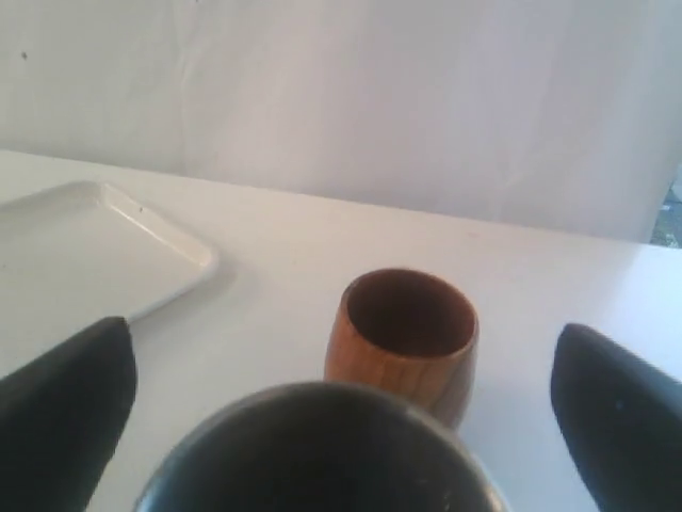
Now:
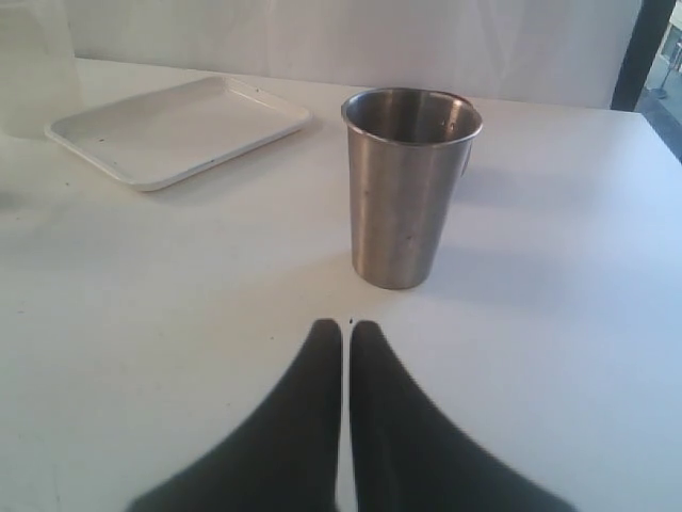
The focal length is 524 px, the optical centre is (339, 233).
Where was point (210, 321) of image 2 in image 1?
out of view
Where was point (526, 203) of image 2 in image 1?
[569, 475]
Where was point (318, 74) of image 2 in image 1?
[246, 176]
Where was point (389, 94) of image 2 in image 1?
[294, 401]
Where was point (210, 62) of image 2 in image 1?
[93, 153]
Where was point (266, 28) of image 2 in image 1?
[171, 112]
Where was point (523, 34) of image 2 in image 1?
[535, 139]
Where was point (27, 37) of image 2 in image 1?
out of view
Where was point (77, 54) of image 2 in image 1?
out of view
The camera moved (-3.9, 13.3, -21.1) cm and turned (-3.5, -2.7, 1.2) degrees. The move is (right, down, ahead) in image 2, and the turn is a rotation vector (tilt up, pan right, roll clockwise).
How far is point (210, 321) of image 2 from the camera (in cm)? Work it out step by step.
In image 1: out of view, so can't triangulate
Estimated depth ≈ 34.7 cm
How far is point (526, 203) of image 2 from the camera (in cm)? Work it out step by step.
In image 1: (569, 475)
Lens distortion: small
With the camera's turn undone = (569, 475) rotated by (3.5, 2.7, -1.2) degrees = (597, 437)
Parallax in y = 437 - 203 = 234 px
Pixels from centre = 437 - 233 = 204 px
Depth = (focal length · move down - pixels from centre · move ahead) / parallax = (524 · 13.3 - 204 · (-21.1)) / 234 = (6969.2 - (-4304.4)) / 234 = 11273.6 / 234 = 48.2 cm
